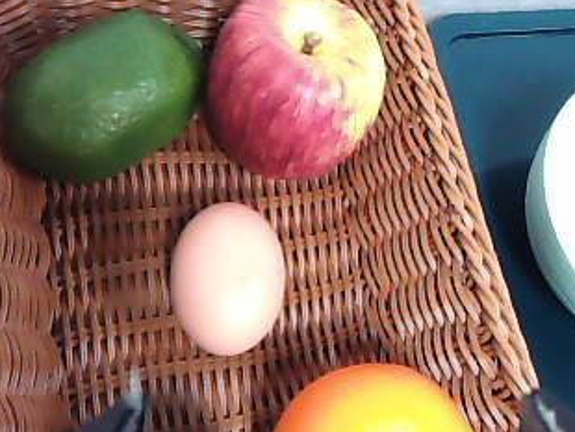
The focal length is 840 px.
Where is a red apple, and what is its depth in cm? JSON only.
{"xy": [295, 69], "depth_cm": 31.4}
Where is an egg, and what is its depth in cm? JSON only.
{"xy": [227, 262], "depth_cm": 31.2}
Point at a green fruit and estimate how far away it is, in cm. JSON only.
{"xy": [106, 95], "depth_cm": 30.5}
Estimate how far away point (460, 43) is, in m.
0.445
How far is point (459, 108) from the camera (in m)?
0.429
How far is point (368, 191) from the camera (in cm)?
37.2
